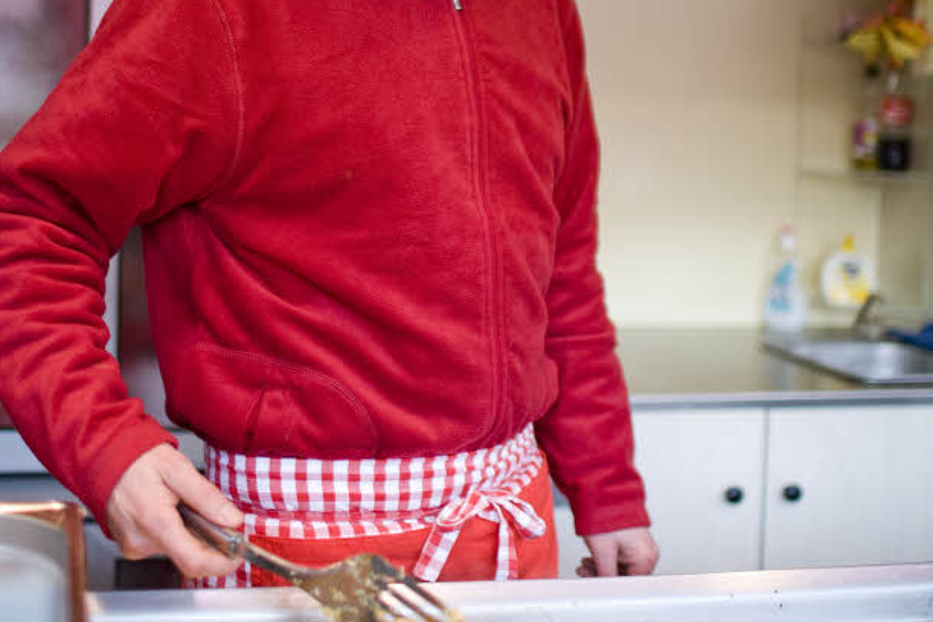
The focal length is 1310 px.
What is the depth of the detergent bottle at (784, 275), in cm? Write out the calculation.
Endpoints: (784, 229), (784, 334)
Actual span ≈ 25.9 cm
Apparent span = 334 − 229 = 105 px
Depth = focal length × actual span / apparent span = 1310 × 25.9 / 105 = 323.1 cm
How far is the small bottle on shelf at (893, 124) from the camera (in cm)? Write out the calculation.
Endpoints: (898, 74), (892, 174)
Actual span ≈ 24.3 cm
Apparent span = √((898 − 892)² + (174 − 74)²) = 100 px
Depth = focal length × actual span / apparent span = 1310 × 24.3 / 100 = 318.3 cm
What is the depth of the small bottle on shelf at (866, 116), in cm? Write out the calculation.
Endpoints: (864, 71), (864, 171)
Actual span ≈ 24.9 cm
Apparent span = 171 − 71 = 100 px
Depth = focal length × actual span / apparent span = 1310 × 24.9 / 100 = 326.2 cm
